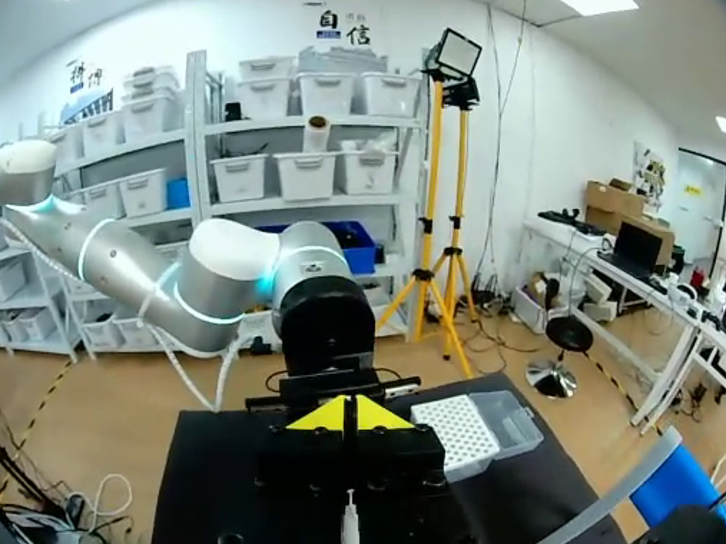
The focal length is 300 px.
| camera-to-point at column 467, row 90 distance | 141 centimetres |
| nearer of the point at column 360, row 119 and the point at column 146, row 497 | The point at column 146, row 497 |
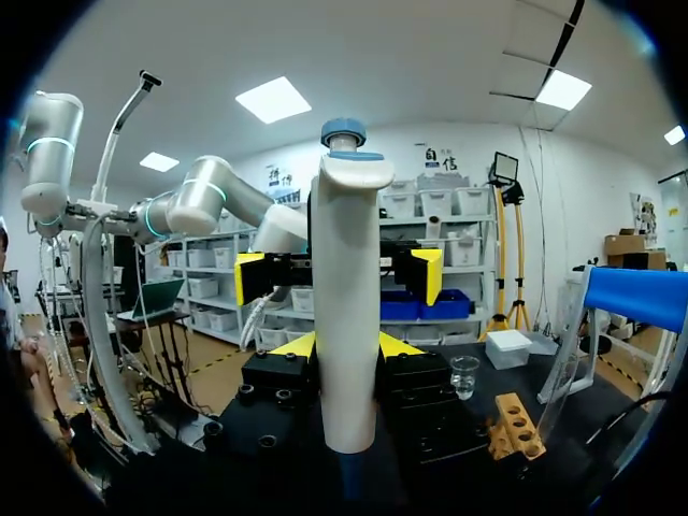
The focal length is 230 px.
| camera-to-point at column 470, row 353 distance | 57 centimetres |
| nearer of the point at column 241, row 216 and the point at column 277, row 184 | The point at column 241, row 216 |
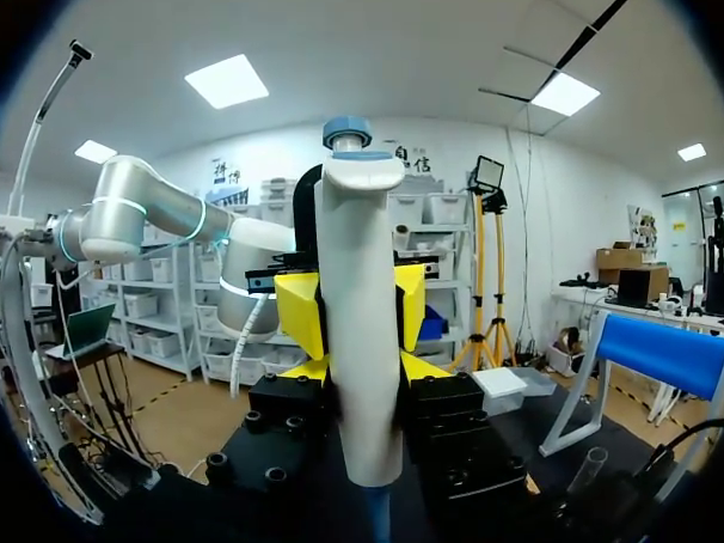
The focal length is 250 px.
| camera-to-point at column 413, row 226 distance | 180 centimetres |
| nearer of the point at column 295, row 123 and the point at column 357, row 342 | The point at column 357, row 342 |
